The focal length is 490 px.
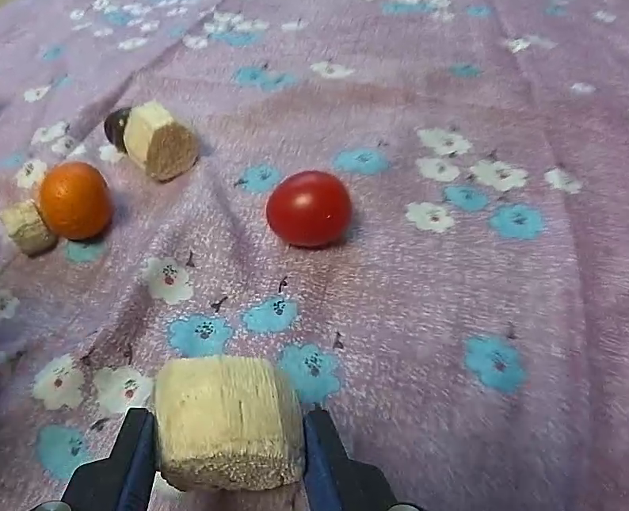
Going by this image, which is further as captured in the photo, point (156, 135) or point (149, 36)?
point (149, 36)

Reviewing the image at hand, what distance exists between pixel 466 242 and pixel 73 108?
0.758 ft

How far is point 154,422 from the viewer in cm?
10.8

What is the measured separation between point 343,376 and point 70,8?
51.5 centimetres

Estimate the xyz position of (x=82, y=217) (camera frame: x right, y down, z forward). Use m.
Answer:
(-0.094, -0.017, 0.184)

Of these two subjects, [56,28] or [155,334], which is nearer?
[155,334]

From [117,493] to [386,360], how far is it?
100 millimetres

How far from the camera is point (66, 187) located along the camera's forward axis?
0.594 feet

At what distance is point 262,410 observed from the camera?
0.347ft

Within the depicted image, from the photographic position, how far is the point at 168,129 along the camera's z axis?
207mm

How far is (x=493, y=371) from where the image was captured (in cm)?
15.2

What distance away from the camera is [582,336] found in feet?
0.52

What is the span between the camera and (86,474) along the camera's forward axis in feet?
0.27

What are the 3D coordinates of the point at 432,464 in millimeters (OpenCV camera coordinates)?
(37, 60, 132)

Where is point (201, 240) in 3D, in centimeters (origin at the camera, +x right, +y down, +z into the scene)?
(-4.4, -0.6, 18.9)

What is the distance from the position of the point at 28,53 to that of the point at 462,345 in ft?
1.47

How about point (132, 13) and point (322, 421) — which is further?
point (132, 13)

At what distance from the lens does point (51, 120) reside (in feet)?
0.85

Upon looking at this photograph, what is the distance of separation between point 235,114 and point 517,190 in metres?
0.15

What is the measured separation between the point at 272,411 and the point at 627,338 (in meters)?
0.14

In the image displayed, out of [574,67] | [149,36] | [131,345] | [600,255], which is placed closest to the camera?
[131,345]

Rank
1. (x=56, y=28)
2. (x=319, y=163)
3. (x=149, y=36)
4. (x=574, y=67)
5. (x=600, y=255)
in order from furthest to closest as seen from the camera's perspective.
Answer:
(x=56, y=28) → (x=149, y=36) → (x=574, y=67) → (x=319, y=163) → (x=600, y=255)

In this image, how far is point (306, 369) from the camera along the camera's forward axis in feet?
0.51
